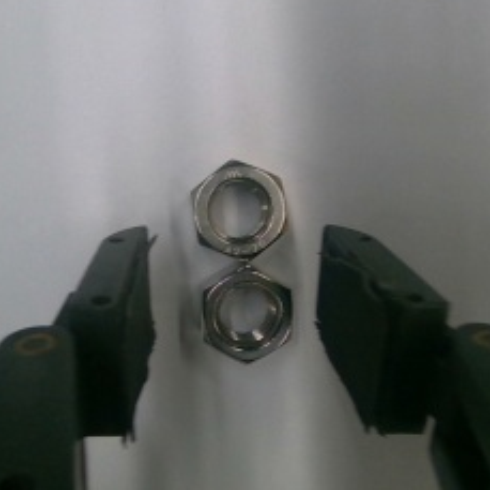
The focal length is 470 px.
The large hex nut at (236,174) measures 2.1 centimetres across.
